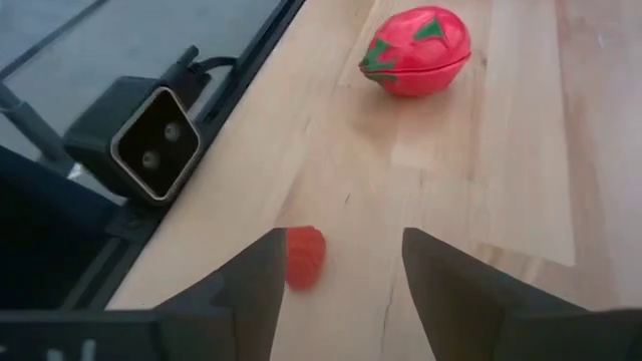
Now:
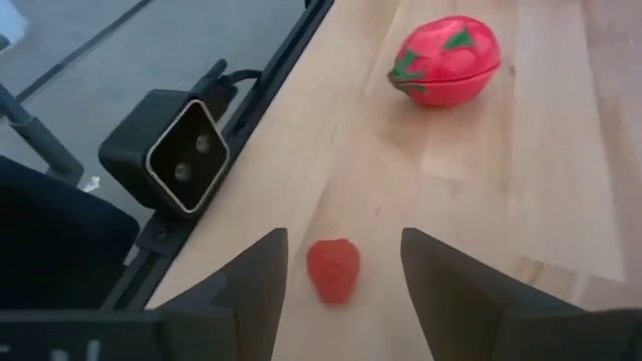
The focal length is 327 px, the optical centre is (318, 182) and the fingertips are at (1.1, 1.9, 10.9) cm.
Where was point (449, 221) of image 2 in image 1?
[417, 209]
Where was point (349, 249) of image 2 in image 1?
[316, 235]
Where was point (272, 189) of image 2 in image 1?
[244, 177]
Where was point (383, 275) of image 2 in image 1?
[350, 262]
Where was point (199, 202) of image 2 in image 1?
[169, 190]
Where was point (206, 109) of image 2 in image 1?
[175, 97]
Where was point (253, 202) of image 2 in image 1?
[224, 190]
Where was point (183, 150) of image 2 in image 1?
[150, 138]
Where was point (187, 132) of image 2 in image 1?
[154, 120]
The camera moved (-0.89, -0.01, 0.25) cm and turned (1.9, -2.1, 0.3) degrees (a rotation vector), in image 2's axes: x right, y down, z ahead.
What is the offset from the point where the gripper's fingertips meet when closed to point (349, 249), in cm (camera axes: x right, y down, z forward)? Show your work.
In image 1: (316, 235)
Lens distortion: small
Without the rotation = (316, 235) rotated by (-1.9, 2.1, -0.3) degrees = (328, 246)
Disparity in x = 328 − 349 = -21 px
Pixels from centre = 328 − 318 = 10 px
Depth = (focal length × move right − pixels from centre × move ahead) / disparity = (327 × (-0.89) − 10 × 0.25) / (-21) = (-291.03 − 2.5) / (-21) = -293.53 / (-21) = 14.0 cm
Right of the camera = (x − centre x) × depth / focal length = (349 − 318) × 14.0 / 327 = 1.3 cm
Down from the camera = (y − centre y) × depth / focal length = (249 − 182) × 14.0 / 327 = 2.9 cm
Offset = (right, down, depth) − fingertips = (1.3, 2.9, 14.0) − (1.1, 1.9, 10.9) = (0.2, 1.0, 3.1) cm
Is that point where the fingertips would close? no
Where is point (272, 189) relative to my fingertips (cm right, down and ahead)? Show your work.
In image 1: (244, 177)
Lens distortion: small
Without the rotation = (244, 177) rotated by (-1.9, 2.1, -0.3) degrees = (257, 188)
Disparity in x = 257 − 272 = -15 px
Pixels from centre = 257 − 318 = -61 px
Depth = (focal length × move right − pixels from centre × move ahead) / disparity = (327 × (-0.89) − (-61) × 0.25) / (-15) = (-291.03 − (-15.25)) / (-15) = -275.78 / (-15) = 18.4 cm
Right of the camera = (x − centre x) × depth / focal length = (272 − 318) × 18.4 / 327 = -2.6 cm
Down from the camera = (y − centre y) × depth / focal length = (189 − 182) × 18.4 / 327 = 0.4 cm
Offset = (right, down, depth) − fingertips = (-2.6, 0.4, 18.4) − (1.1, 1.9, 10.9) = (-3.7, -1.5, 7.5) cm
Is that point where the fingertips would close? no
